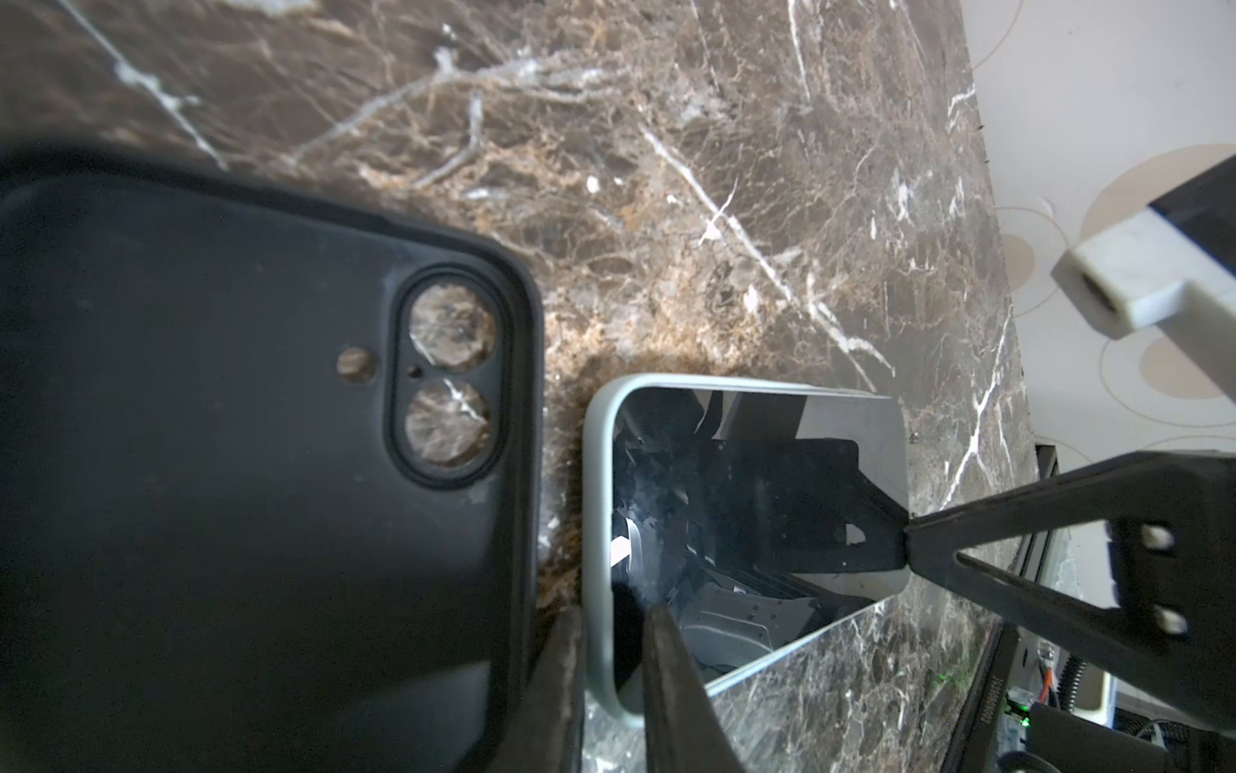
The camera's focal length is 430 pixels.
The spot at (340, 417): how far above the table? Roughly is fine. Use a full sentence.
Measured up from the table, the spot at (340, 417) is at 0 cm.
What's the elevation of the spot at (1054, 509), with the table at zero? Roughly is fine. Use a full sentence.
The spot at (1054, 509) is 6 cm above the table.
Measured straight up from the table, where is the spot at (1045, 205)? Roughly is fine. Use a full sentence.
The spot at (1045, 205) is 2 cm above the table.
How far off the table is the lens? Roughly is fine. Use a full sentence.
The lens's height over the table is 9 cm.
